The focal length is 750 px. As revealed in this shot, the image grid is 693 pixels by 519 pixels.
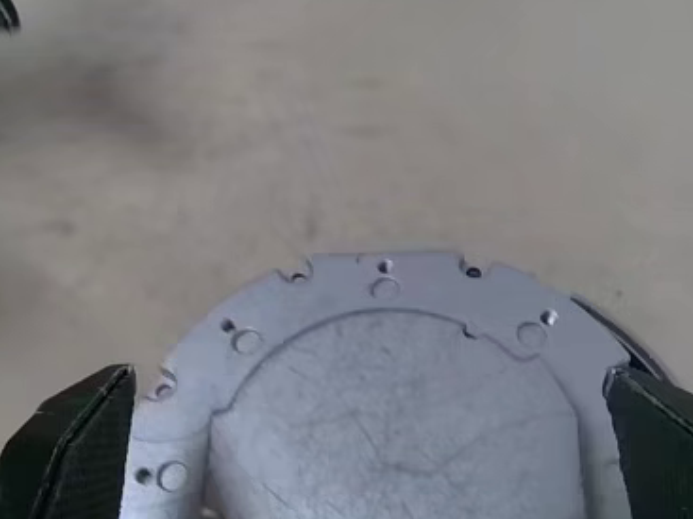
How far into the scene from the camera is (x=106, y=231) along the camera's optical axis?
200mm

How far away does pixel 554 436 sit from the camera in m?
0.105

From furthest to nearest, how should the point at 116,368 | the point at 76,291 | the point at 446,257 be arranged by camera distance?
the point at 76,291 > the point at 446,257 > the point at 116,368

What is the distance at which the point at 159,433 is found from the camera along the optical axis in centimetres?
11.1

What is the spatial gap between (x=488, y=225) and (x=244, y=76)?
0.308 feet

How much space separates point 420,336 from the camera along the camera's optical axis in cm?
11.3

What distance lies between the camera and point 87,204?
207mm

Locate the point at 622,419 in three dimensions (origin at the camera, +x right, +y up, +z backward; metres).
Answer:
(0.034, -0.020, -0.094)

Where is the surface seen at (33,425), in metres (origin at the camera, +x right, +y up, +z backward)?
(-0.035, -0.018, -0.080)

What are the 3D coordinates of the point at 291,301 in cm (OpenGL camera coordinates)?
(-0.9, -0.7, -12.0)

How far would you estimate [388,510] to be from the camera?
0.338ft

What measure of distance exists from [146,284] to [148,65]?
0.087 m

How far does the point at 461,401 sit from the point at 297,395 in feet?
0.078

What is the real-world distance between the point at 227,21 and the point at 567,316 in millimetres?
175

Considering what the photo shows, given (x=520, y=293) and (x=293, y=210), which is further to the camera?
(x=293, y=210)

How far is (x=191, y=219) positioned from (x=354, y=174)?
4.5cm

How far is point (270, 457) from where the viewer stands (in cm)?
10.9

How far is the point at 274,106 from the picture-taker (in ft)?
0.728

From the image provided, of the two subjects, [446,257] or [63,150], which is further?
[63,150]

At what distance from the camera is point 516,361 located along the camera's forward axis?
0.109 metres

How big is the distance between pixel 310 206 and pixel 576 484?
11.2cm

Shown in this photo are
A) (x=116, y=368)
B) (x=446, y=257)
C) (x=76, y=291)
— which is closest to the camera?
(x=116, y=368)

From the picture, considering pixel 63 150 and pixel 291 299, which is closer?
pixel 291 299
